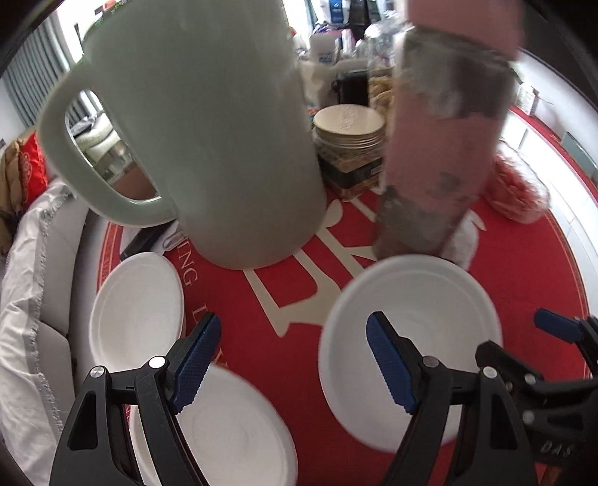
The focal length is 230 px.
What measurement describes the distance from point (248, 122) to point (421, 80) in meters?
0.100

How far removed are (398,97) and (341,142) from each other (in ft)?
0.357

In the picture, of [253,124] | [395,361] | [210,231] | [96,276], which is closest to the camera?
[395,361]

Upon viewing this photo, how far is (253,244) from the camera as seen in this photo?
0.194 metres

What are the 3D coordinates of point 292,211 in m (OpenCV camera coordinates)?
(-0.001, -0.036, 0.188)

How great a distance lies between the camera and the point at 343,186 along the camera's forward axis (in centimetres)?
21.7

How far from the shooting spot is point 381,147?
192 millimetres

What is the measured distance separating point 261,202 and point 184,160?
0.215 ft

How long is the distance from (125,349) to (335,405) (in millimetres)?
199

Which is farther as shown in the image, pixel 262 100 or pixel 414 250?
pixel 414 250

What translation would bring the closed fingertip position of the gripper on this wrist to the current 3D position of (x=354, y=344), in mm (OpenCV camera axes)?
(40, 23, 6)

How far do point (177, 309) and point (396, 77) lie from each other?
0.644ft

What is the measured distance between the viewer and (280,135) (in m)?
0.140

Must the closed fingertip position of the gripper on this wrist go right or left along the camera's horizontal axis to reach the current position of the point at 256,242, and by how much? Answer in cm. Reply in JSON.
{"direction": "left", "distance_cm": 3.1}

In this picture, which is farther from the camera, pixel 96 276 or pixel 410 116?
pixel 96 276

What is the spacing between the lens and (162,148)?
0.117 metres

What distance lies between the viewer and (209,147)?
12.5cm

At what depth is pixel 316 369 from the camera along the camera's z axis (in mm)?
159

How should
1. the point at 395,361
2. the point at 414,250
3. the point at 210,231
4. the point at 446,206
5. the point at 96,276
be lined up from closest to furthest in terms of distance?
the point at 395,361, the point at 446,206, the point at 414,250, the point at 210,231, the point at 96,276

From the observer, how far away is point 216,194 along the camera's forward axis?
0.153 m

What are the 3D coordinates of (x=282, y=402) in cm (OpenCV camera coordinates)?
(-0.8, 11.3, 14.9)

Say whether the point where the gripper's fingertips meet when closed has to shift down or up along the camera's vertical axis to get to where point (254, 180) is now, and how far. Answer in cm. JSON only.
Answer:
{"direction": "up", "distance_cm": 8.7}

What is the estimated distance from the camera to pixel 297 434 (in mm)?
134

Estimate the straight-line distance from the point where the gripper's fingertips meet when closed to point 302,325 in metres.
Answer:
0.053

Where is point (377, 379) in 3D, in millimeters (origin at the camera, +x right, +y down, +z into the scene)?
(60, 89, 138)

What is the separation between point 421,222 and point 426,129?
60 mm
